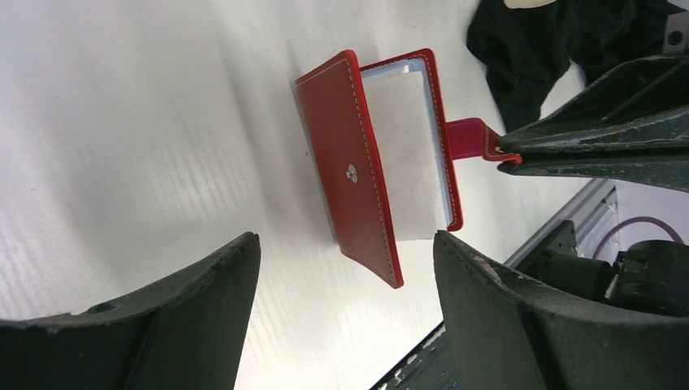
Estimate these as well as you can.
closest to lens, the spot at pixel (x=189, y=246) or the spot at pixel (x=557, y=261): the spot at pixel (x=189, y=246)
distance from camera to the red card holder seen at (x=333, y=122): 18cm
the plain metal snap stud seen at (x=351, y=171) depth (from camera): 18cm
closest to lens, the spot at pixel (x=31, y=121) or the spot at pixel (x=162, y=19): the spot at pixel (x=31, y=121)
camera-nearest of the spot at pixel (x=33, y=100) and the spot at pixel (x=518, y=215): the spot at pixel (x=33, y=100)
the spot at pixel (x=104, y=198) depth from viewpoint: 15cm
